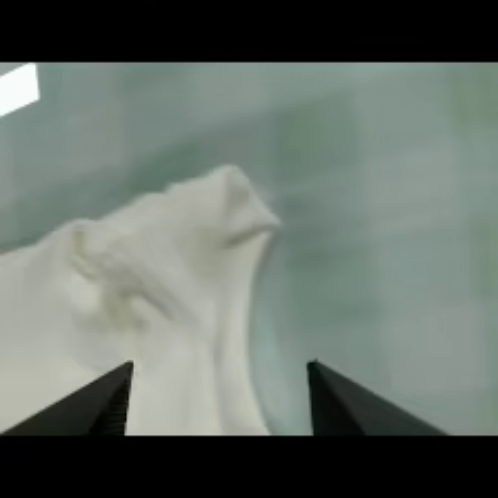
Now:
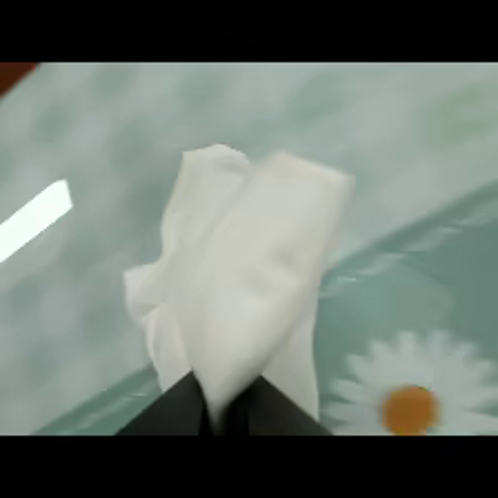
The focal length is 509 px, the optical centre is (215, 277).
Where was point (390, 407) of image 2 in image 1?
out of view
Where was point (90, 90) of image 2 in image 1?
out of view
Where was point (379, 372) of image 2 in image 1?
out of view
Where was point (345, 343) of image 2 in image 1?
out of view
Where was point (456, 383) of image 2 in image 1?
out of view
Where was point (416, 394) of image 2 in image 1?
out of view
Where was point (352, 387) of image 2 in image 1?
out of view
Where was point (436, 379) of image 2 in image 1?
out of view
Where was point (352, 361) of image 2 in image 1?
out of view
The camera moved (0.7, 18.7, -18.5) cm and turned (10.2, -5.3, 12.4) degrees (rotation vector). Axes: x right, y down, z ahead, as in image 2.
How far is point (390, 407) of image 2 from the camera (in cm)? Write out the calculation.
Match in image 1: out of view, so can't triangulate
Depth ≈ 36.9 cm
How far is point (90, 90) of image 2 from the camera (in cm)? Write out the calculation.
Match in image 1: out of view, so can't triangulate
Depth ≈ 53.3 cm
